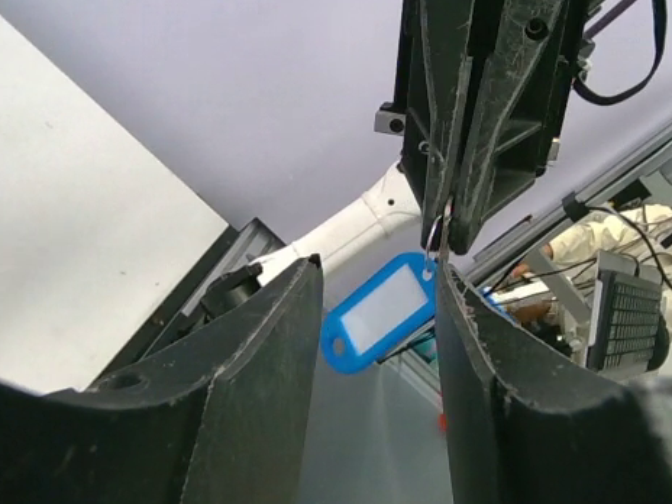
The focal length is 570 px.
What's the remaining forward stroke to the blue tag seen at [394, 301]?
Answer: About 5 millimetres
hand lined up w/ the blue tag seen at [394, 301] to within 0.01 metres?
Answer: No
